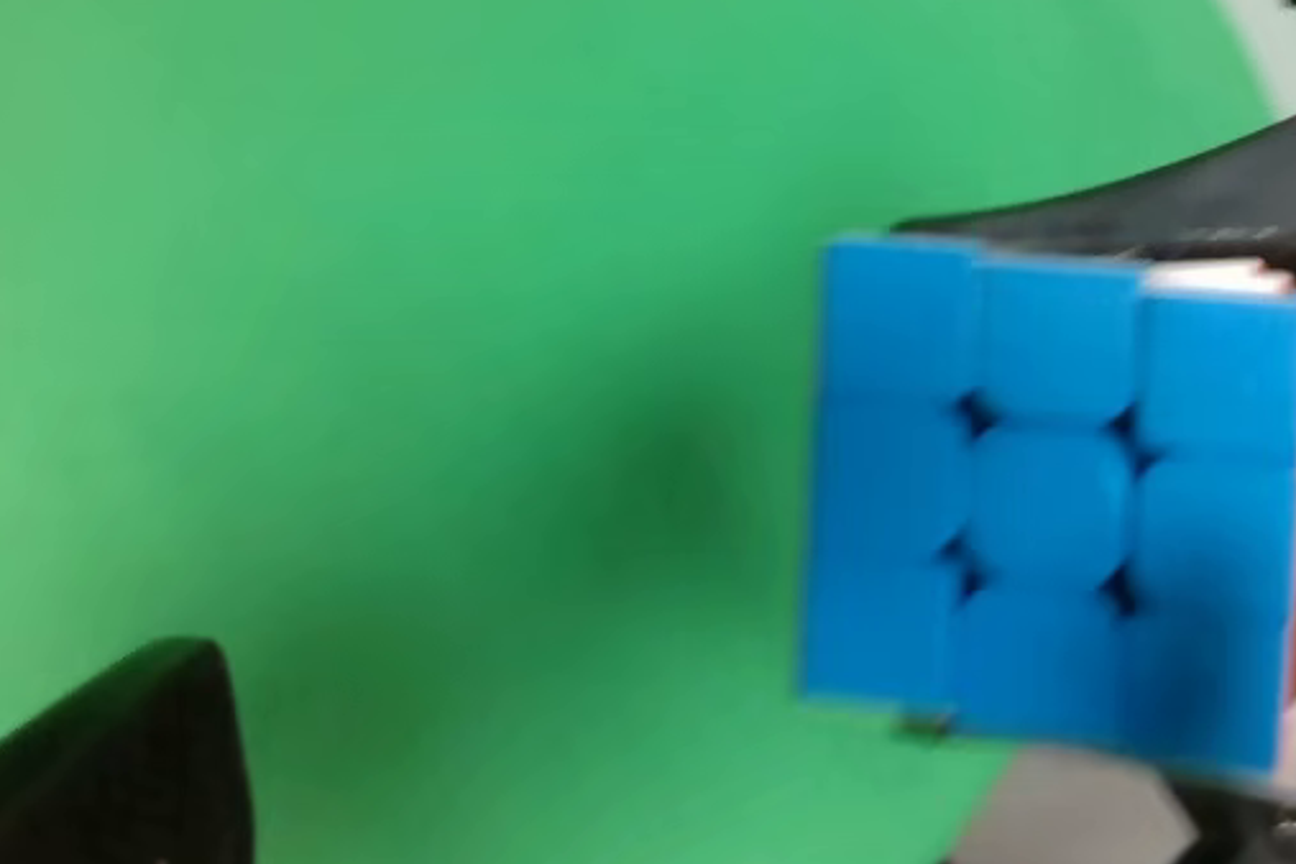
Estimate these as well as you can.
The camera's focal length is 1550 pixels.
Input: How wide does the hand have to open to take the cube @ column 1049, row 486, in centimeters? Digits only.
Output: 1.8
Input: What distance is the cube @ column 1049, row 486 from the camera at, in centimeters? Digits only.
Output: 18.3
